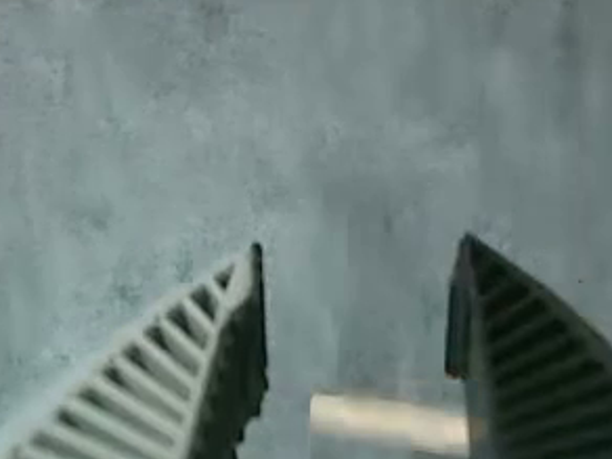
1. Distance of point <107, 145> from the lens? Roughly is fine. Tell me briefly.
I'd say 19 cm.
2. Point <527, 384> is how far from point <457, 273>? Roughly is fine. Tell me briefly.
I'd say 3 cm.
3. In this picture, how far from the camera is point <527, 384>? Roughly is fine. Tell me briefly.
Somewhere near 10 cm.
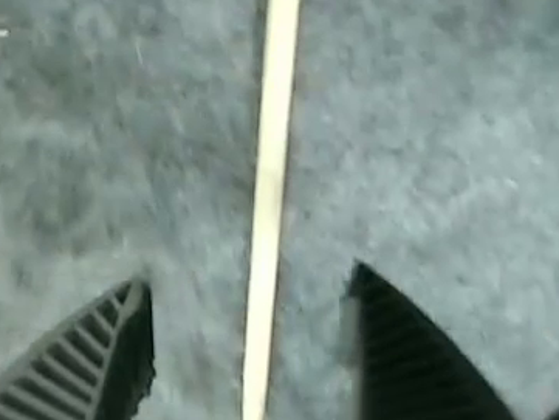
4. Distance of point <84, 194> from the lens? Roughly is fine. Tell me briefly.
I'd say 15 cm.
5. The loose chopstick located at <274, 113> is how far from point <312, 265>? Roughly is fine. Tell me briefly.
I'd say 4 cm.
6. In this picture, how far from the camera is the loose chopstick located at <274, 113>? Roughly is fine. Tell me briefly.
Somewhere near 14 cm.
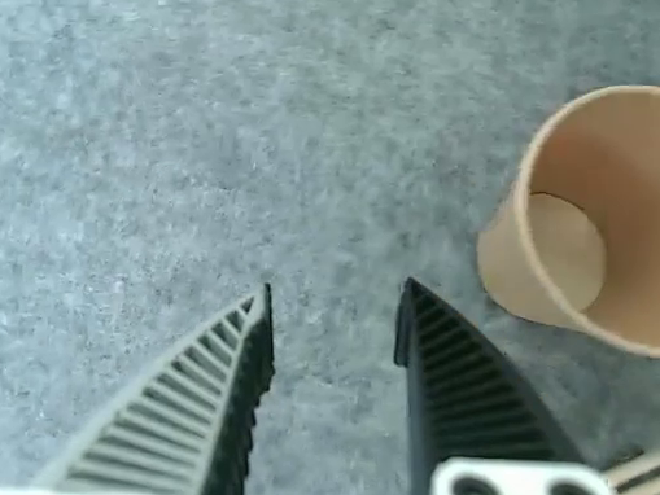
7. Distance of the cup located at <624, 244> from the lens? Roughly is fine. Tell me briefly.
I'd say 22 cm.
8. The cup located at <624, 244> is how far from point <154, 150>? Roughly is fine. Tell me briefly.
I'd say 19 cm.
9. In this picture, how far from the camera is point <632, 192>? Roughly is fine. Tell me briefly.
Somewhere near 20 cm.
